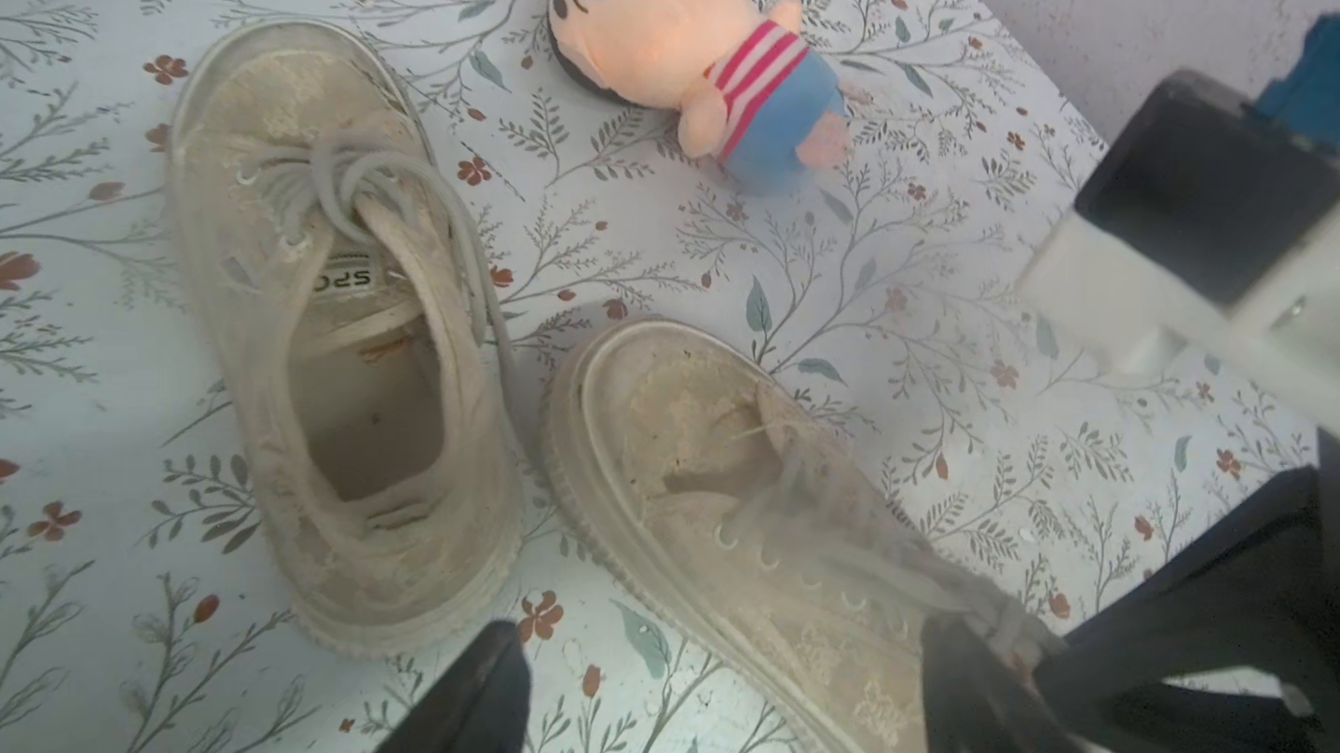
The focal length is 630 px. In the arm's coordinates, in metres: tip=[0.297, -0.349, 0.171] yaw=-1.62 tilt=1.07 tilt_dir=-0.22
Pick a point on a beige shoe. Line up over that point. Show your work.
Beige shoe: pixel (327, 240)
Where the gripper would land: (602, 695)
Offset right in the image ≈ -0.108 m
Offset up in the image ≈ 0.110 m
Image right, in the arm's axes = (cos(yaw), sin(yaw)) = (cos(-1.62), sin(-1.62)) = (-0.049, -0.999)
Image up, in the arm's axes = (-sin(yaw), cos(yaw)) = (0.999, -0.049)
Move = offset right × image right + offset up × image up = -0.108 × (-0.049, -0.999) + 0.110 × (0.999, -0.049) = (0.115, 0.103) m
New position = tip + move = (0.297, -0.349) + (0.115, 0.103) = (0.412, -0.246) m
Distance to move = √(0.115² + 0.103²) = 0.154 m
Already lined up (within 0.02 m)? 0.154 ≥ 0.02, so no
